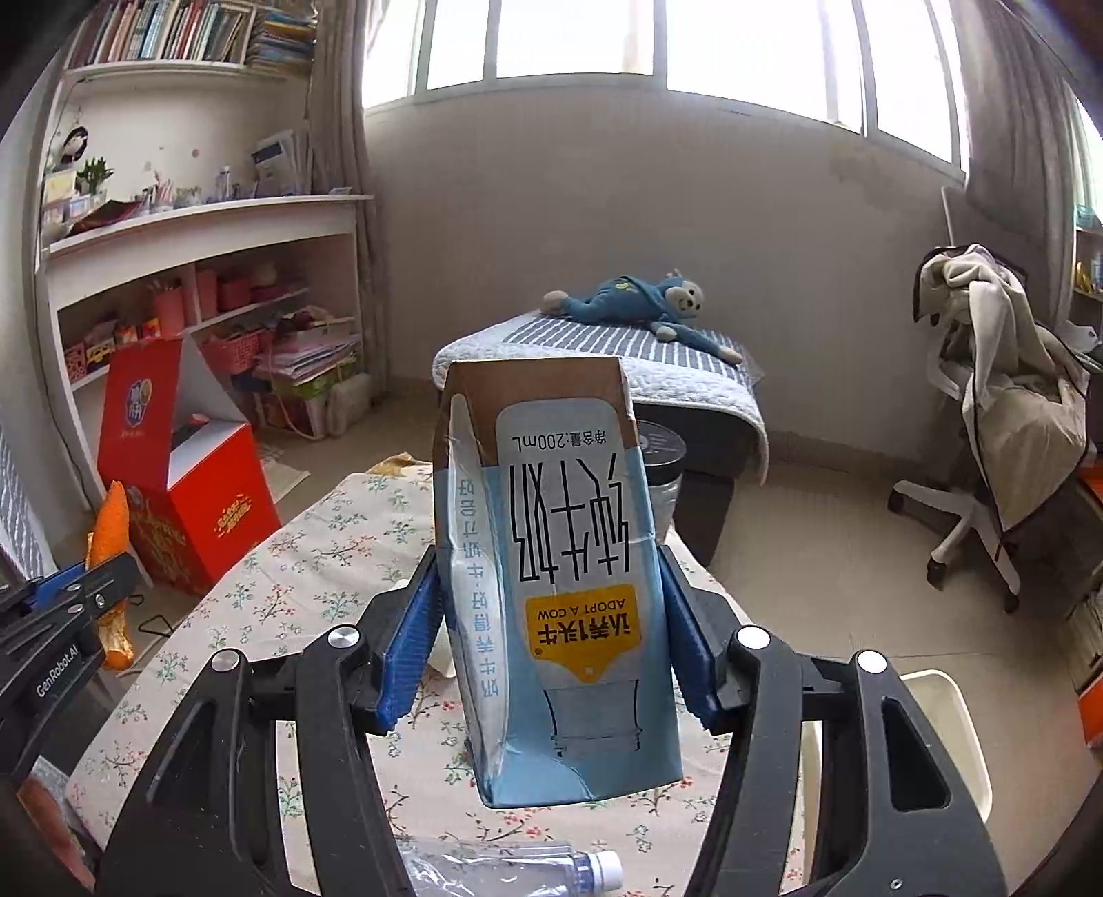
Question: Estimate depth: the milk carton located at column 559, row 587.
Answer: Somewhere near 9.6 cm.

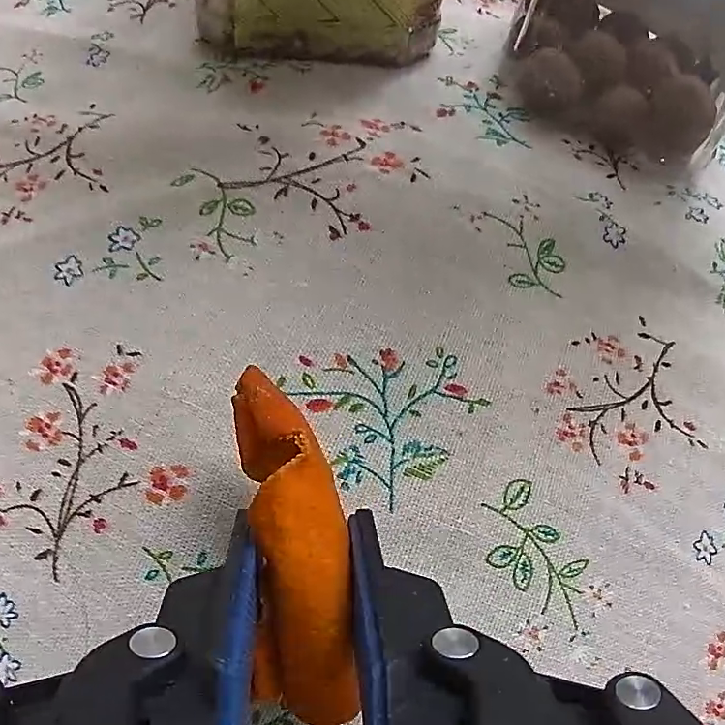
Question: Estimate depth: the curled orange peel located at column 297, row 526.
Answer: Somewhere near 10.3 cm.

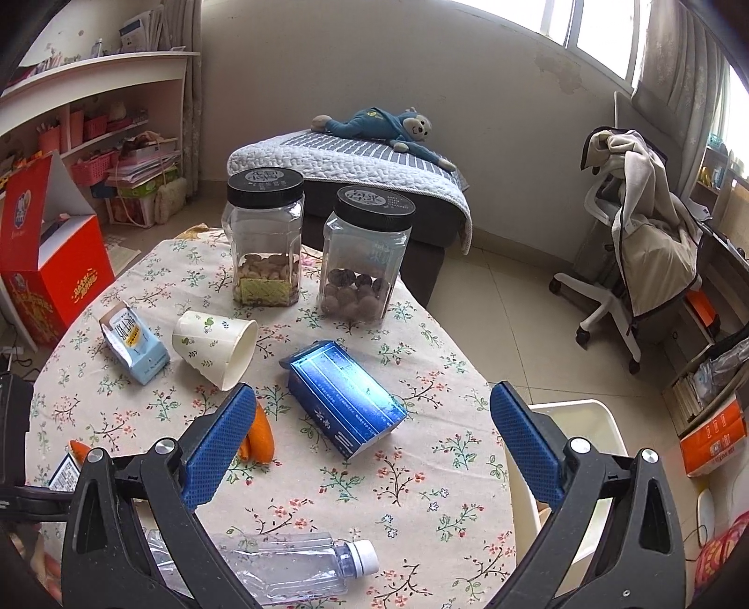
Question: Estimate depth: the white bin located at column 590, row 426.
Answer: Somewhere near 34.3 cm.

